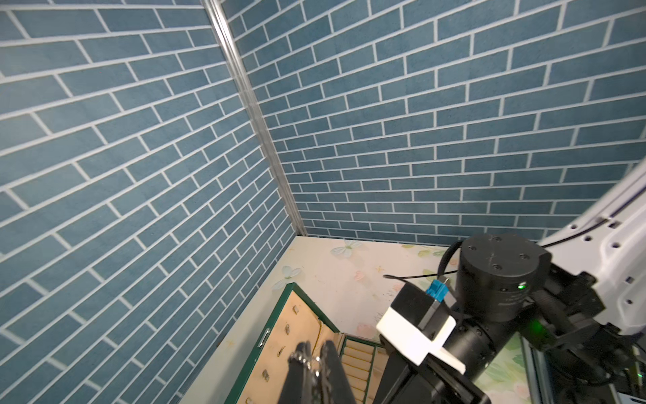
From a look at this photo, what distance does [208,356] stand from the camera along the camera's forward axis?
0.663 metres

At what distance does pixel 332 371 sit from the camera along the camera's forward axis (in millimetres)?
73

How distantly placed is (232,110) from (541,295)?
2.547ft

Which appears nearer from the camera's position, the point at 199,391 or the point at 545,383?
the point at 545,383

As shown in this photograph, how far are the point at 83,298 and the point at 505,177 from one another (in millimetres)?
956

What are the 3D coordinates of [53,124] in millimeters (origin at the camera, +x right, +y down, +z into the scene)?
(-450, -150, 387)

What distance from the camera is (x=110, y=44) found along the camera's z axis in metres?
0.447

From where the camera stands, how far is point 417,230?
770mm

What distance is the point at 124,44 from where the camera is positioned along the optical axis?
466 millimetres

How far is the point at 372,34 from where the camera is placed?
1.683 ft

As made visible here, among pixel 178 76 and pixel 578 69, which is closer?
pixel 578 69

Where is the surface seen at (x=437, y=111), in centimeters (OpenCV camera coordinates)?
(29.7, -23.7, 54.7)

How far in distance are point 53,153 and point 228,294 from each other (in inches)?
19.76

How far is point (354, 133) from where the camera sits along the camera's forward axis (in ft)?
2.187

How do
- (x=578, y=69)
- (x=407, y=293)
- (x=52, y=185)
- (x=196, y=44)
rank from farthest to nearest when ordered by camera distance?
(x=196, y=44)
(x=578, y=69)
(x=52, y=185)
(x=407, y=293)

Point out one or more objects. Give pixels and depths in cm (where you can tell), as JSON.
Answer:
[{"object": "chain", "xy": [308, 360]}, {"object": "open box", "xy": [241, 381], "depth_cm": 35.6}]

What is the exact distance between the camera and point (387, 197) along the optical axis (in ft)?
2.432

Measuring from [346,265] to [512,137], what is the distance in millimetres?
536
